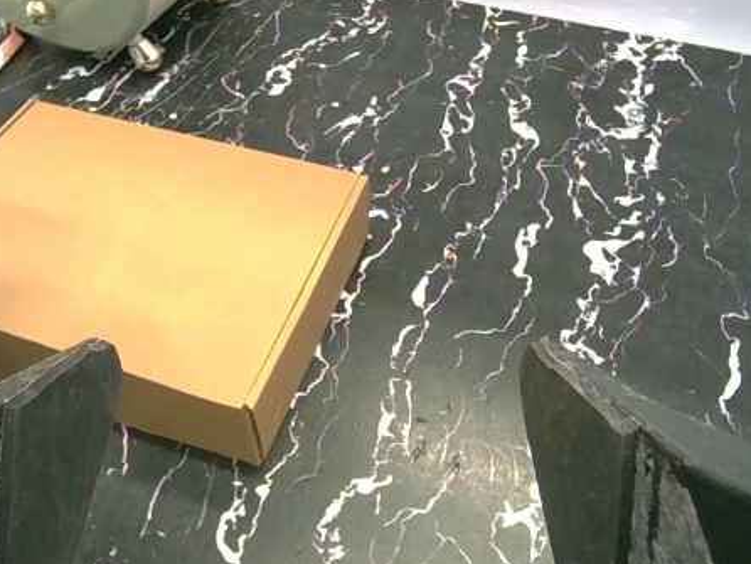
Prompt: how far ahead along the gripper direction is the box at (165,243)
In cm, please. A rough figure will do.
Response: 21 centimetres

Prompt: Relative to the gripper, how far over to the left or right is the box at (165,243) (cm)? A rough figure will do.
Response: left by 10 centimetres

